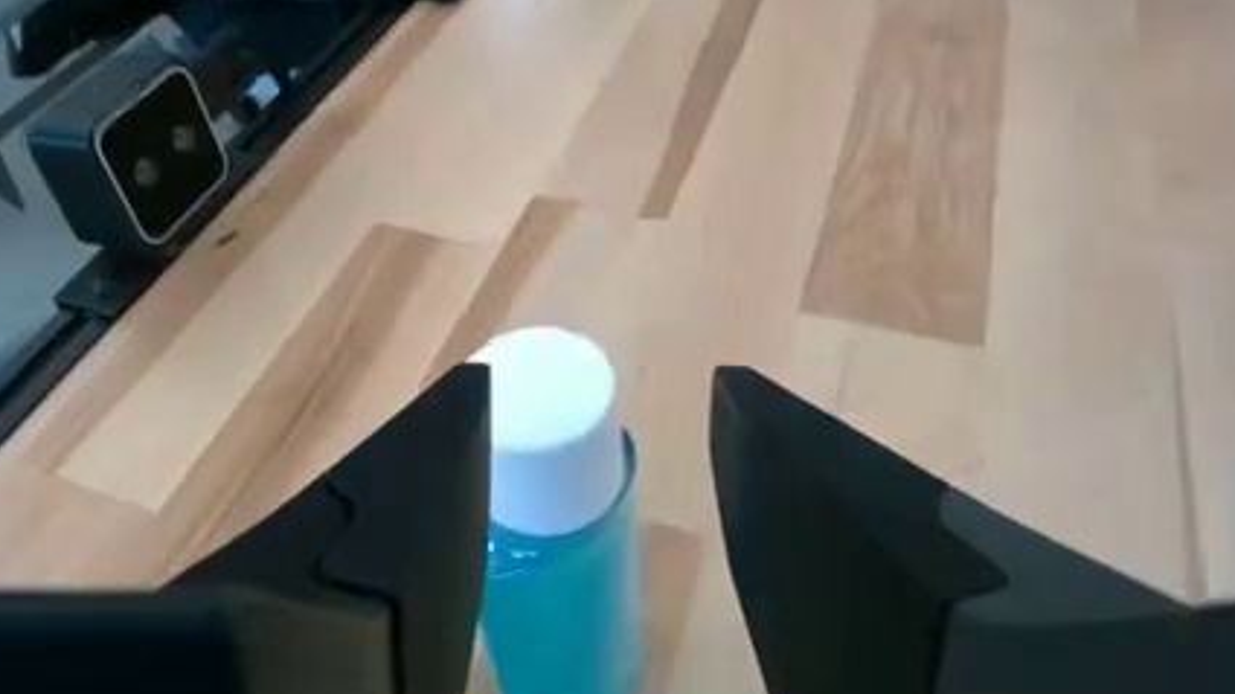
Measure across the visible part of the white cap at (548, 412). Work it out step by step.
Actual size ≈ 2.8 cm
Endpoints: (538, 330), (563, 532)
Apparent size = √((563 - 538)² + (532 - 330)²) = 204 px
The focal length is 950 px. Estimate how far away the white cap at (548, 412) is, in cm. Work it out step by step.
Distance = focal length · actual size / apparent size = 950 · 2.8 / 204 = 13.0 cm
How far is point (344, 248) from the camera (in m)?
0.285
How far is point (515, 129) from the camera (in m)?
0.323
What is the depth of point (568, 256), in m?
0.274
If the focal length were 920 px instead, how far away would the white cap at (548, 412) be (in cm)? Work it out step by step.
Distance = focal length · actual size / apparent size = 920 · 2.8 / 204 = 12.6 cm
